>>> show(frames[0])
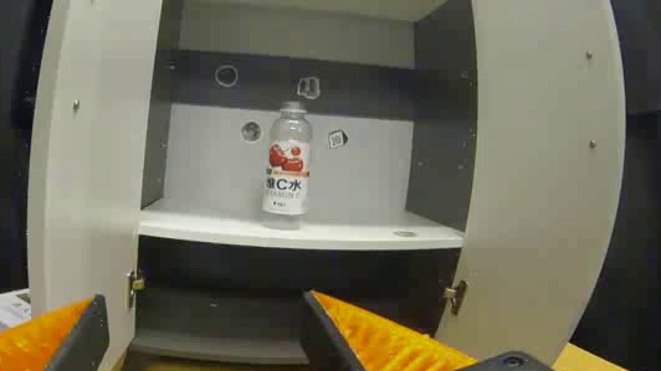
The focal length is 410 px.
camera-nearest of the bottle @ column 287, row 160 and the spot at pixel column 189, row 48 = bottle @ column 287, row 160
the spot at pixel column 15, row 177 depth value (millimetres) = 816
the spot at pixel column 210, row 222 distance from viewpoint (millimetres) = 518
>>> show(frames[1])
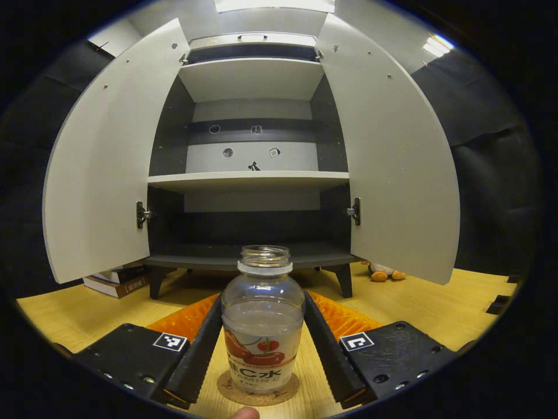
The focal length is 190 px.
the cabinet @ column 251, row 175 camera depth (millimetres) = 344
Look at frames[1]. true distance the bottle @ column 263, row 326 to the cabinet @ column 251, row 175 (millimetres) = 299
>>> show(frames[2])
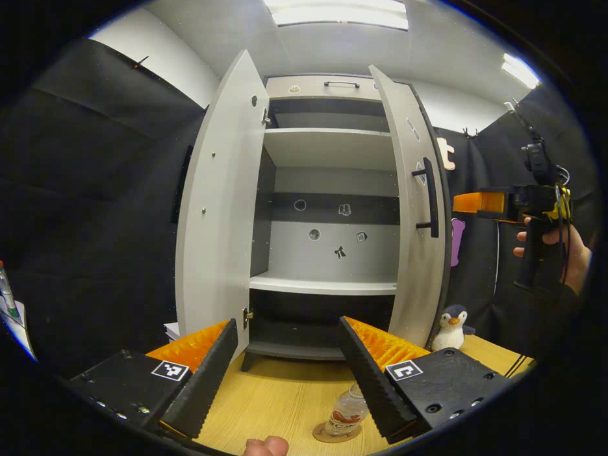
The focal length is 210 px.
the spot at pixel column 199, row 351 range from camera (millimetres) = 89
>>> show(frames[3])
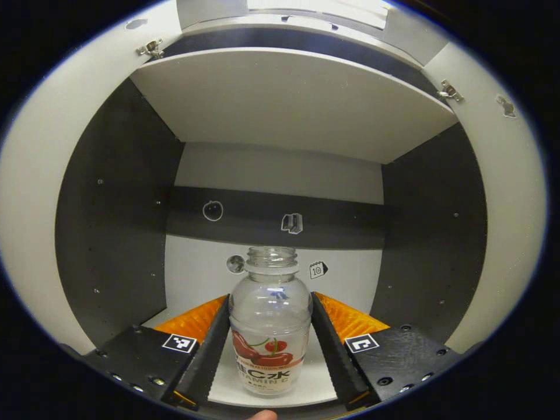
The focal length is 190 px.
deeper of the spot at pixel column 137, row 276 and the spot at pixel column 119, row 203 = spot at pixel column 137, row 276
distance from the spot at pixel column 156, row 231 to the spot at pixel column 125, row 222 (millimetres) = 94
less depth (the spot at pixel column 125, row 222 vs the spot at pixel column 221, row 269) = spot at pixel column 125, row 222
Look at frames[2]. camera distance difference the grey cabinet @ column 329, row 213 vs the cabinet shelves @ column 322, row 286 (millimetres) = 245
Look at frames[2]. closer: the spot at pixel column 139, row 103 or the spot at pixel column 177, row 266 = spot at pixel column 177, row 266
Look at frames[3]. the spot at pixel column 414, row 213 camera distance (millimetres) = 277
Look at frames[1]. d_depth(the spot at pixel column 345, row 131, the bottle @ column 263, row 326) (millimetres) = 285
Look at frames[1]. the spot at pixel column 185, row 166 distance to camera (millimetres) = 572
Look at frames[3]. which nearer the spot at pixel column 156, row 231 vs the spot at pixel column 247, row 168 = spot at pixel column 156, row 231
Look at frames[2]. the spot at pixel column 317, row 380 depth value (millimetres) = 424
